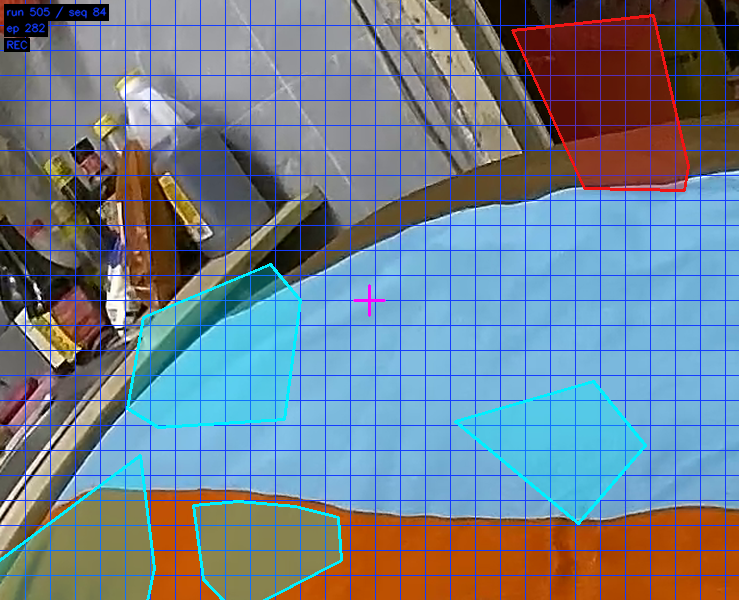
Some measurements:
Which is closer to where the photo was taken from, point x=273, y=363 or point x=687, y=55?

point x=273, y=363

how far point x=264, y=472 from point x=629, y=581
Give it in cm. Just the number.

16.2

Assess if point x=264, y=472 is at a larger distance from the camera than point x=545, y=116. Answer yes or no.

No

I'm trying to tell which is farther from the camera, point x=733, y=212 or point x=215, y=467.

point x=215, y=467

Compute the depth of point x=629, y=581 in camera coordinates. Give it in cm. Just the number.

13.0

